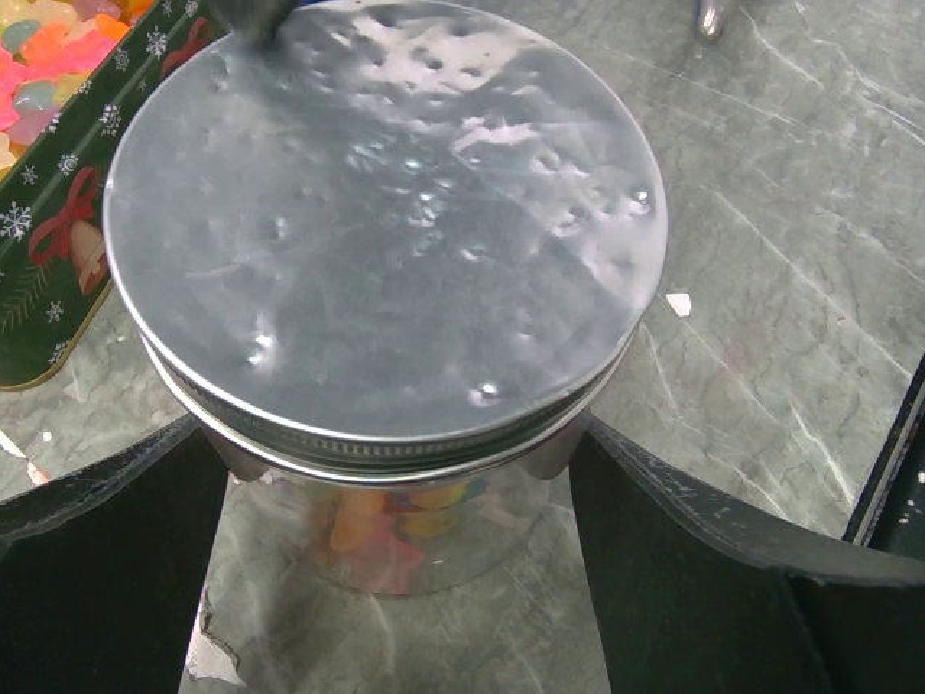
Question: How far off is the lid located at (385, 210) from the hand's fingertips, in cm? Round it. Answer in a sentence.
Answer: Distance from the claw tips to the lid located at (385, 210) is estimated at 7 cm.

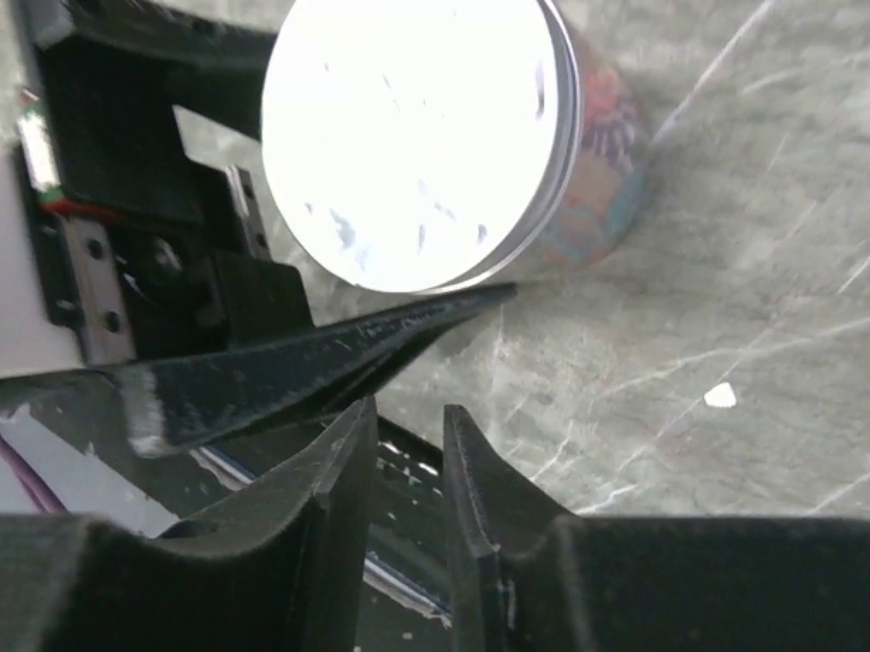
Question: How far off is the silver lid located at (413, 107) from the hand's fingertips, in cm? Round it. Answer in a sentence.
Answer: Distance from the claw tips to the silver lid located at (413, 107) is estimated at 7 cm.

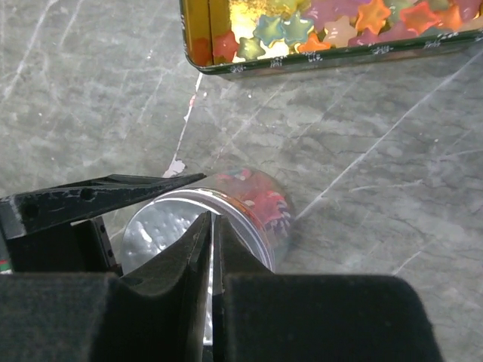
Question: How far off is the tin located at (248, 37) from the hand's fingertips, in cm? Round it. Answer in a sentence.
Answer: Distance from the claw tips to the tin located at (248, 37) is estimated at 15 cm.

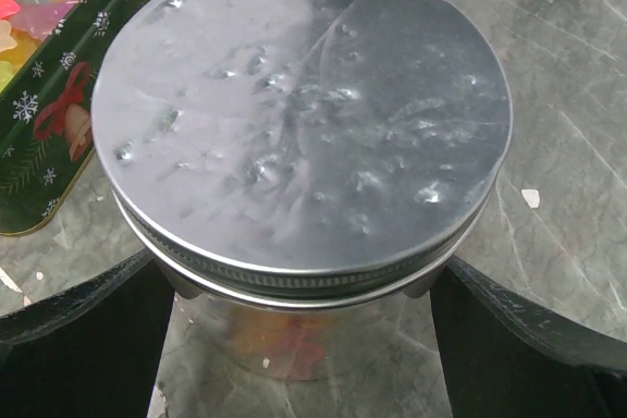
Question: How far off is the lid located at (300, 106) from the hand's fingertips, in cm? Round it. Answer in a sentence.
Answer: Distance from the claw tips to the lid located at (300, 106) is estimated at 7 cm.

